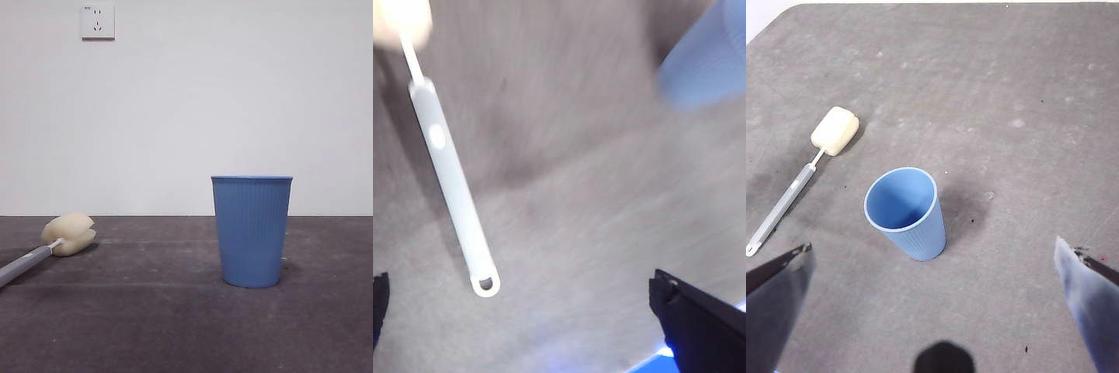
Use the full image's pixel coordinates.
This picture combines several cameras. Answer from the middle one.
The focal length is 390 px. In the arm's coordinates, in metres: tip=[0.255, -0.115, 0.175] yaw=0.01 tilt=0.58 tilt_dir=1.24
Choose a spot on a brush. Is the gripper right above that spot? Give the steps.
Brush: pixel (452, 185)
Where the gripper would land: (475, 282)
Gap right in the picture ≈ -0.019 m
Gap up in the picture ≈ 0.071 m
Picture right, in the arm's axes = (cos(yaw), sin(yaw)) = (cos(0.01), sin(0.01)) = (1.000, 0.010)
Picture up, in the arm's axes = (-sin(yaw), cos(yaw)) = (-0.010, 1.000)
Move = gap right · picture right + gap up · picture up = -0.019 · (1.000, 0.010) + 0.071 · (-0.010, 1.000) = (-0.020, 0.071) m
Target = tip + move = (0.255, -0.115) + (-0.020, 0.071) = (0.235, -0.044) m
Distance to move = √((-0.020)² + 0.071²) = 0.074 m
Lined up (within 0.02 m)? 0.074 ≥ 0.02, so no
